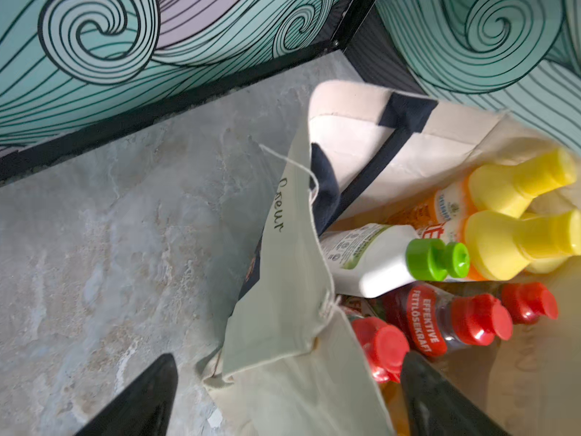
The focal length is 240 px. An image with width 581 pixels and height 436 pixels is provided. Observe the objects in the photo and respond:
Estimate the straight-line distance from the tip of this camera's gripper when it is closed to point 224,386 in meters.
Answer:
0.202

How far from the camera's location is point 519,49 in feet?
1.336

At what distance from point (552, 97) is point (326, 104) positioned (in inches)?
18.27

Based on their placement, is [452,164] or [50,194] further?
[50,194]

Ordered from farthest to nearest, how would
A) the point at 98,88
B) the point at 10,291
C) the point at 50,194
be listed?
the point at 98,88
the point at 50,194
the point at 10,291

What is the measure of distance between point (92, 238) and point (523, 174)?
0.412 m

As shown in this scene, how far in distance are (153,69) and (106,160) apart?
5.02 inches

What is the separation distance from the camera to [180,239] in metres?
0.293

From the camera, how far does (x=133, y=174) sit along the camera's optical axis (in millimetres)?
297

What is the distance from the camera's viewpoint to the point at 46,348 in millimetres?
220

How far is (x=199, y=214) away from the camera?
1.022 ft

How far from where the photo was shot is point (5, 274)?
0.740 ft

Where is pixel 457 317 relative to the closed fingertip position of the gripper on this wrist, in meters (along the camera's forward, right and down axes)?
(0.084, 0.123, 0.016)

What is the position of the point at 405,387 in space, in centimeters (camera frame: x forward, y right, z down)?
(9.0, 4.3, 5.9)

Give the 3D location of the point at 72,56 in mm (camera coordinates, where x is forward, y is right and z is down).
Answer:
(246, -220, -153)

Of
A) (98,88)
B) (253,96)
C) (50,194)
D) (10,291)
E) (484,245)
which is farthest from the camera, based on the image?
(253,96)

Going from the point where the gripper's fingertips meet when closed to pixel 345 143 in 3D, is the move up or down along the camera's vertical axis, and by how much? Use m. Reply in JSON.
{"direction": "up", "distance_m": 0.116}

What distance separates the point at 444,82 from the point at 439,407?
587 mm

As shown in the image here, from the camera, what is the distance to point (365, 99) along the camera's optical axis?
202 mm

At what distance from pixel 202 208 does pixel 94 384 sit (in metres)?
0.195

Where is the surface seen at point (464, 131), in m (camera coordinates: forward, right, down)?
(0.213, 0.150, -0.070)

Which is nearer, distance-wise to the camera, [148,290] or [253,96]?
[148,290]

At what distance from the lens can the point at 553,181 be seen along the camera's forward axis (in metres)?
0.192

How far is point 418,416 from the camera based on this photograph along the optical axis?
0.082 m

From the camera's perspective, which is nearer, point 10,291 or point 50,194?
point 10,291

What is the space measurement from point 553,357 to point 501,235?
91 millimetres

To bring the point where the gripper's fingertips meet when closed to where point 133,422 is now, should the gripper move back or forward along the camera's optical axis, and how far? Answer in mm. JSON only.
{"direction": "back", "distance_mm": 29}
